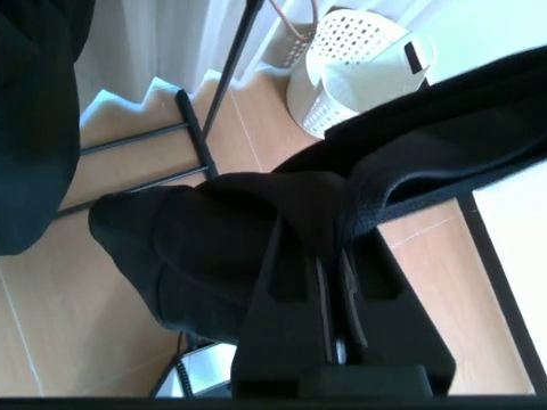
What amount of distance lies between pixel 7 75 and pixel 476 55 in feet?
4.907

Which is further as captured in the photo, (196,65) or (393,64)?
(393,64)

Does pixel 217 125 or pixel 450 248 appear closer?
pixel 217 125

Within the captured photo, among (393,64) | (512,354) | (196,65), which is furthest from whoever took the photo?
(512,354)

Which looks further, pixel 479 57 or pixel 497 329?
pixel 497 329

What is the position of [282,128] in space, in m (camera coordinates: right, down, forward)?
(0.034, -0.295, 1.430)

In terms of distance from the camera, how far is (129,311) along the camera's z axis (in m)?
1.163

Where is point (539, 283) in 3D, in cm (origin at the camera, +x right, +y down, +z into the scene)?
(104.2, 30.6, 139.9)

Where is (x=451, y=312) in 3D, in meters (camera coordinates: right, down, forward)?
(0.736, 0.445, 1.500)

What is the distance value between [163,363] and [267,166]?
2.428ft

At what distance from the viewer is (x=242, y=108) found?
4.582 feet

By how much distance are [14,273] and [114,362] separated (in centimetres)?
38.2

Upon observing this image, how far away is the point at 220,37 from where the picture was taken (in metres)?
1.169

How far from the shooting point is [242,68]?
51.27 inches

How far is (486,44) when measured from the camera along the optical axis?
1.306 meters

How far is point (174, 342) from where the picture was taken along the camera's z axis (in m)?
1.182

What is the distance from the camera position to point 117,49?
0.951 meters

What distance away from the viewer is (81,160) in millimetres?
1195

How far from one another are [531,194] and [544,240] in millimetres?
184

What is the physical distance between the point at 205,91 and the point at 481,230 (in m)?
1.273

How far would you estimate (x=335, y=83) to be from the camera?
59.62 inches

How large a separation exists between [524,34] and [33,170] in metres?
1.423

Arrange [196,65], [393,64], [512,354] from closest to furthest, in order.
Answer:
[196,65]
[393,64]
[512,354]
